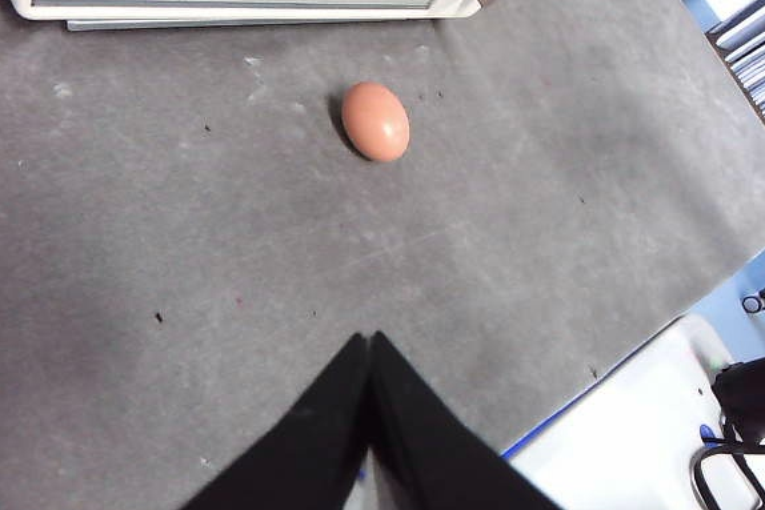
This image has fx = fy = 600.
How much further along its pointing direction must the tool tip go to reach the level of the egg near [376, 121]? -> 11.9 inches.
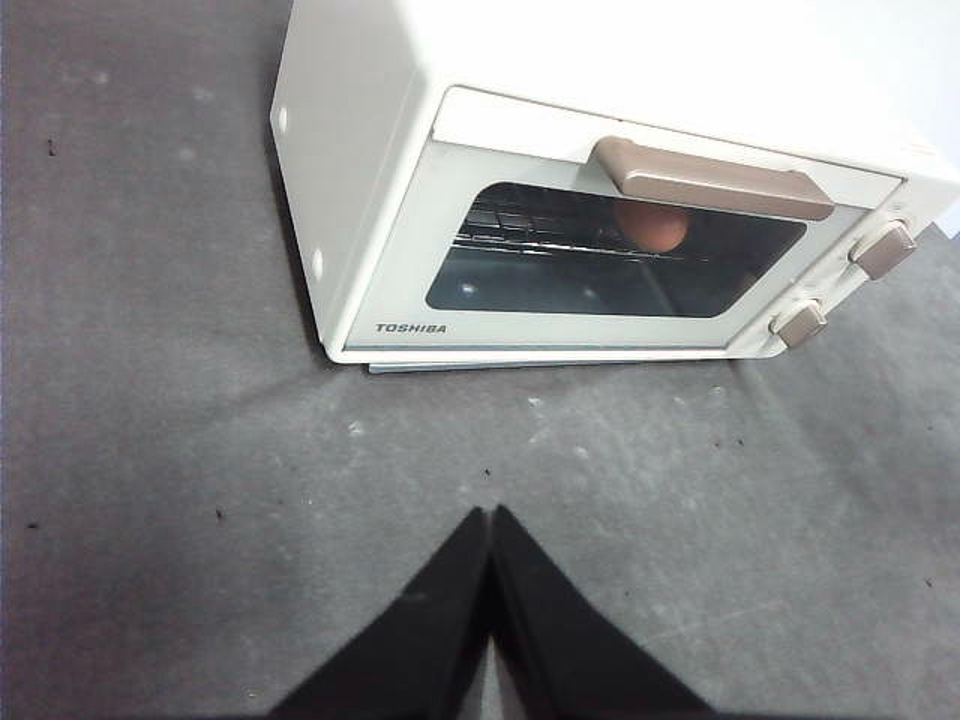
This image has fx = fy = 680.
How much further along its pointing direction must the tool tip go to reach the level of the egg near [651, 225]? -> 11.4 inches.
